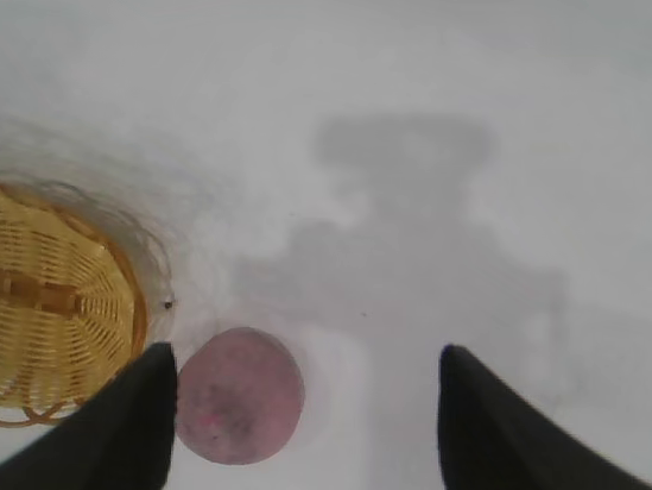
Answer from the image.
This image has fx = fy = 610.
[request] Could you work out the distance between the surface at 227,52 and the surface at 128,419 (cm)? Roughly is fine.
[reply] 29 cm.
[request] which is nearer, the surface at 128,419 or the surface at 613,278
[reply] The surface at 128,419.
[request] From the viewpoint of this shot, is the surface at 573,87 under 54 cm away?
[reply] Yes.
